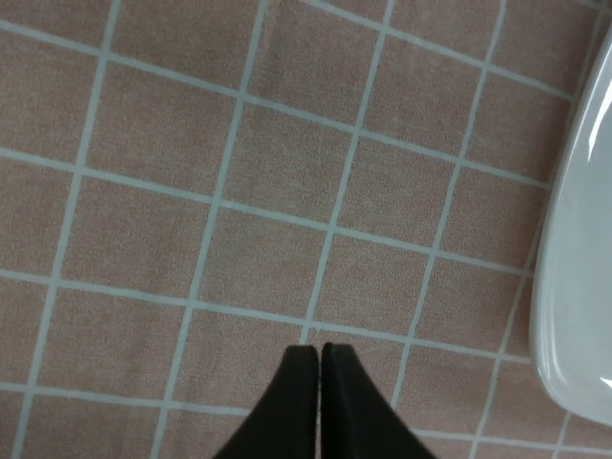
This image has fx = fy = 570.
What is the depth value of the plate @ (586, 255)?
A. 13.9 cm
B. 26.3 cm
B

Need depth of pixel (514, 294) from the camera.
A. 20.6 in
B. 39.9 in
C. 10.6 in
C

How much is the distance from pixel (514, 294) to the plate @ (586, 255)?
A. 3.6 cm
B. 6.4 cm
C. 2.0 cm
A

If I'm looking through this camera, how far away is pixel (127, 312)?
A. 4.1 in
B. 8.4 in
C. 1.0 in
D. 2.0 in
B

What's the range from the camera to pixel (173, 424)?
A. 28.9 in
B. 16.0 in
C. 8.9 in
C

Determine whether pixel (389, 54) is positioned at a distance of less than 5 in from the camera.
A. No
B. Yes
A

